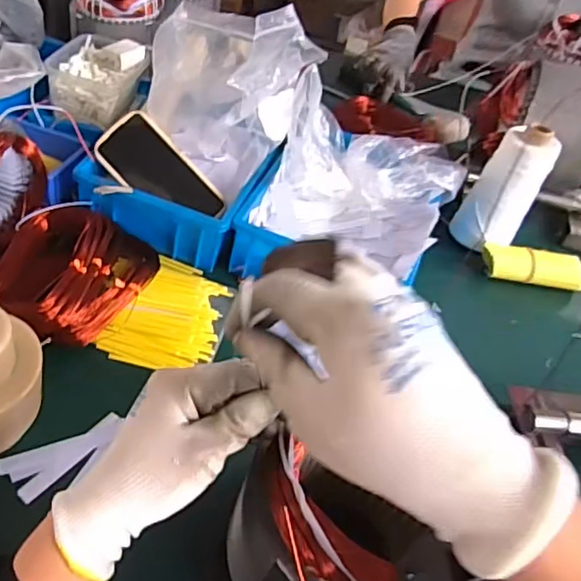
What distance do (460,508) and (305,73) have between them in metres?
0.62

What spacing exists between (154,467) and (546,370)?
21.67 inches

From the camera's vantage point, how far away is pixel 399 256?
0.66 m

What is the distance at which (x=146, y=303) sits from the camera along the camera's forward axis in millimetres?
613

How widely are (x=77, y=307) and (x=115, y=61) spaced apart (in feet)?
1.38

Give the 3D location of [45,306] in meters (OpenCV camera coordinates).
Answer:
(-0.253, 0.016, 0.551)

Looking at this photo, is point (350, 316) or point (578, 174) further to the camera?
point (578, 174)

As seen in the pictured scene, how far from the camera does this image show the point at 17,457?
1.601ft

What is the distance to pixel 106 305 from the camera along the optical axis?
602 millimetres

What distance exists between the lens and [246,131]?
69.6 cm

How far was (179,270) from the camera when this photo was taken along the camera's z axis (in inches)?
26.97

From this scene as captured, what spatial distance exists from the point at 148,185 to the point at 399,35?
0.72 meters

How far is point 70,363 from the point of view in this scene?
1.855 feet

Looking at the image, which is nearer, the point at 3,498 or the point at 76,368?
the point at 3,498

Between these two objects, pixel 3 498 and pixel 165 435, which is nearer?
pixel 165 435

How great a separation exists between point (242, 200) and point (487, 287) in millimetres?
348

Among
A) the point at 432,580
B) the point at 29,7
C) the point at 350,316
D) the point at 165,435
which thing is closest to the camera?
the point at 350,316

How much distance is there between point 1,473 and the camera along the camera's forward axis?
18.53 inches

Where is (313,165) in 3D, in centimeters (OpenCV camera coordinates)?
(1.8, -15.1, 70.5)

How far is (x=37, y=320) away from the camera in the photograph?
1.791ft

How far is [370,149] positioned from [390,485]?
2.027 feet

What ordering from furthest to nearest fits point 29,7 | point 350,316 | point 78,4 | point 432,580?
1. point 78,4
2. point 29,7
3. point 432,580
4. point 350,316

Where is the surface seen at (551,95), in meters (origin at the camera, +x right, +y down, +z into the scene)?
(0.317, -0.253, 0.824)
